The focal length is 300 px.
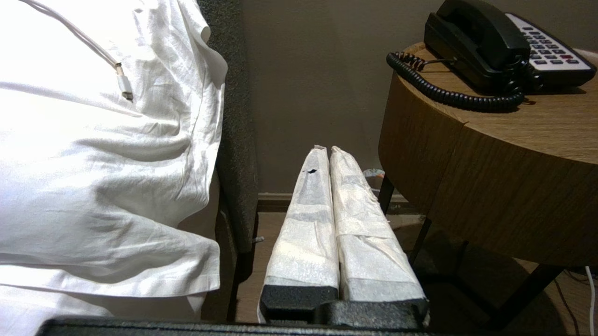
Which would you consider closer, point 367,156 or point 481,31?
point 481,31

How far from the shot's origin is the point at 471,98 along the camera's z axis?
380 mm

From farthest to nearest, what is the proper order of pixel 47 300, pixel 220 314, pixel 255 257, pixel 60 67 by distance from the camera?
pixel 255 257
pixel 220 314
pixel 60 67
pixel 47 300

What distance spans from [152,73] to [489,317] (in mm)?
910

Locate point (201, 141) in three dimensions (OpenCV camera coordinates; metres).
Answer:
(-0.136, -0.042, 0.410)

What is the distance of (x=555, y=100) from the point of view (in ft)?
1.315

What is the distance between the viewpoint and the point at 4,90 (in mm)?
259

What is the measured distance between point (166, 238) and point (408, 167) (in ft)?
1.124

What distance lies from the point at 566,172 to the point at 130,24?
20.08 inches

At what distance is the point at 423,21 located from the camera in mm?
662

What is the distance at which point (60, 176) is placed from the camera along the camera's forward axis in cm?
22.9

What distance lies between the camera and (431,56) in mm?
505

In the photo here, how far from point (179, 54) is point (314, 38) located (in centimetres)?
36.9

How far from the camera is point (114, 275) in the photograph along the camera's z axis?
245 millimetres

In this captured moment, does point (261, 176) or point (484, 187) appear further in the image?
point (261, 176)

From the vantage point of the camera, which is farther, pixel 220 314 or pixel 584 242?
pixel 220 314

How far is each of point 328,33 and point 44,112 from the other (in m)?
0.566

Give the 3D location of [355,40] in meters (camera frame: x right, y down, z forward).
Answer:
(0.121, -0.298, 0.687)

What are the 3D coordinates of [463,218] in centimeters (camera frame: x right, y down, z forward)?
(21.6, 6.2, 40.6)

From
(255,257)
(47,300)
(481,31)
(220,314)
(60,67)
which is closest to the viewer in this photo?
(47,300)

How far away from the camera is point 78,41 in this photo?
0.322m

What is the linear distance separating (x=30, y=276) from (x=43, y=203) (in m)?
0.053

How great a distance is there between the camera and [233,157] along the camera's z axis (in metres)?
0.574
